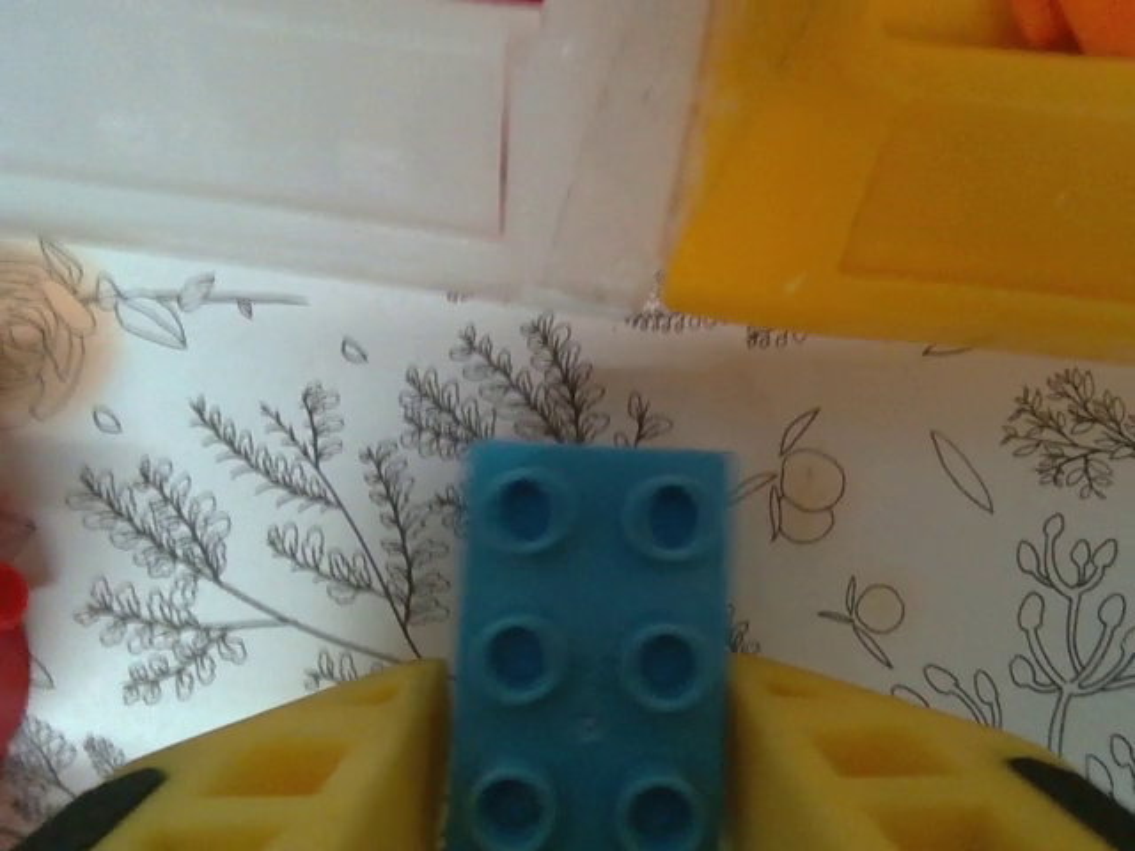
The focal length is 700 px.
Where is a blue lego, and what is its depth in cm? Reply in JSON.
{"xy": [589, 701], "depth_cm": 7.8}
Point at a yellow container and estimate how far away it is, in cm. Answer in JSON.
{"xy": [908, 176], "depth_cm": 5.9}
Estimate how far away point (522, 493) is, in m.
0.081
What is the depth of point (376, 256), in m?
0.071
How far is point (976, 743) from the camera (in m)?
0.066
